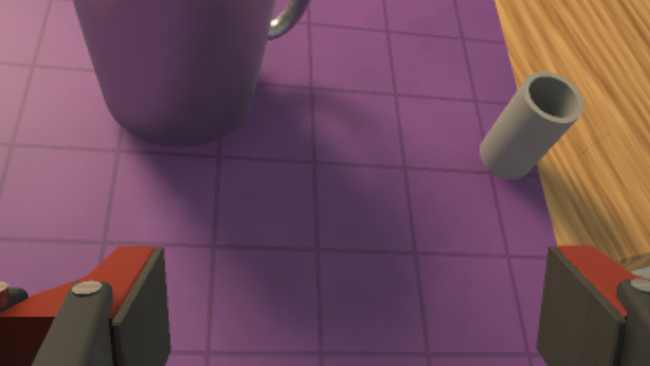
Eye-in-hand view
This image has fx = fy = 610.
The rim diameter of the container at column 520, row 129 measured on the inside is 2.6cm.
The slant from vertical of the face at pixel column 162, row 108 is 4°.
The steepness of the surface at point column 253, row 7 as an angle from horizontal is 88°.
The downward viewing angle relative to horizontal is 59°.
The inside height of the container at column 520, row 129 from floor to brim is 5.3cm.
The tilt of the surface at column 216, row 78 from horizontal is 87°.
